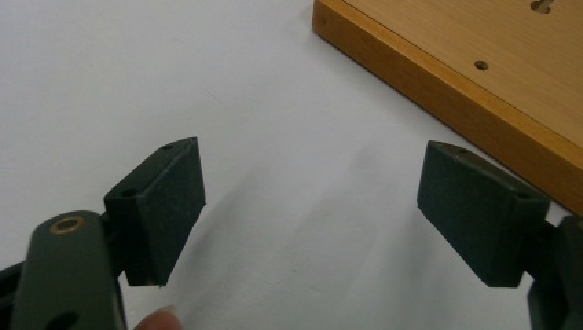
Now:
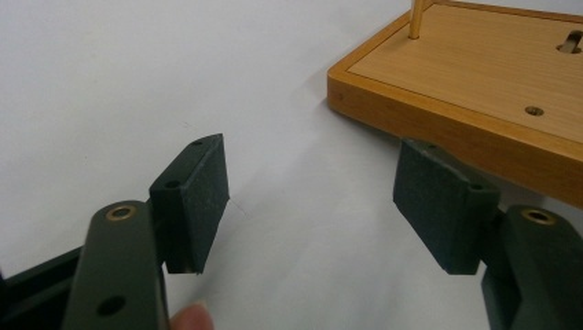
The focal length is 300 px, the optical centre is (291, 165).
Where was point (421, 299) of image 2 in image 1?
[377, 168]
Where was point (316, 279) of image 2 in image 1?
[277, 150]
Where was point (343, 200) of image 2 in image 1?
[308, 91]
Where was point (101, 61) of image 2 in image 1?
out of view
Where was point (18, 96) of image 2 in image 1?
[41, 26]
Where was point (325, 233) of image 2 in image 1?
[288, 116]
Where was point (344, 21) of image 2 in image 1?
out of view
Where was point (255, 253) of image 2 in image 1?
[223, 131]
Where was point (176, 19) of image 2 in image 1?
out of view
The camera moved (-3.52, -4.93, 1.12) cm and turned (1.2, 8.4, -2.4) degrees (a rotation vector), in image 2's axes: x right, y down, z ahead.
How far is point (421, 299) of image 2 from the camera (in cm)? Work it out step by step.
Match in image 1: (377, 168)
Lens distortion: small
With the camera's turn undone = (377, 168) rotated by (-1.2, -8.4, 2.4) degrees = (331, 177)
Shift in y = 177 - 299 = -122 px
Pixels from centre = 177 - 165 = 12 px
Depth = (focal length * move down - pixels from centre * move ahead) / shift = (300 * (-4.93) - 12 * 1.12) / (-122) = (-1479 - 13.44) / (-122) = -1492.44 / (-122) = 12.2 cm
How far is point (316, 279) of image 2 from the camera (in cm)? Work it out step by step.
Match in image 1: (277, 150)
Lens distortion: small
With the camera's turn undone = (277, 150) rotated by (-1.2, -8.4, 2.4) degrees = (233, 155)
Shift in y = 155 - 279 = -124 px
Pixels from centre = 155 - 165 = -10 px
Depth = (focal length * move down - pixels from centre * move ahead) / shift = (300 * (-4.93) - (-10) * 1.12) / (-124) = (-1479 - (-11.2)) / (-124) = -1467.8 / (-124) = 11.8 cm
